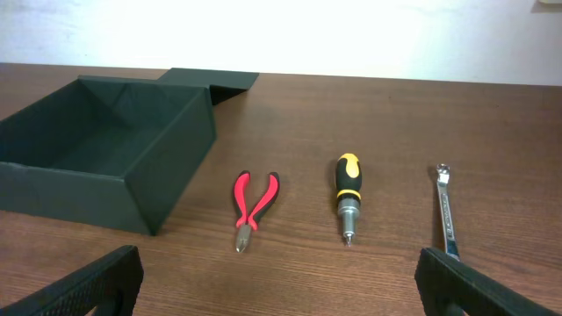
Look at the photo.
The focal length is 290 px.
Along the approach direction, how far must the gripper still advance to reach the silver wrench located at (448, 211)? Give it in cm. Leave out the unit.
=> 18.3
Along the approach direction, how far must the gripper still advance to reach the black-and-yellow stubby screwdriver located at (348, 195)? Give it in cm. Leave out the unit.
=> 18.3
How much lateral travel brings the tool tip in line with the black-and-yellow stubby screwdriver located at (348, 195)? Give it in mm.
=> 72 right
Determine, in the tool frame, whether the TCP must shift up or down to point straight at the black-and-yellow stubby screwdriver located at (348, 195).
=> down
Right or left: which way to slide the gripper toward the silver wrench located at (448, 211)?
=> right
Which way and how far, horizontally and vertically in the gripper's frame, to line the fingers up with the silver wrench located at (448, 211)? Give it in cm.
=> 18.2 right, then 10.8 down
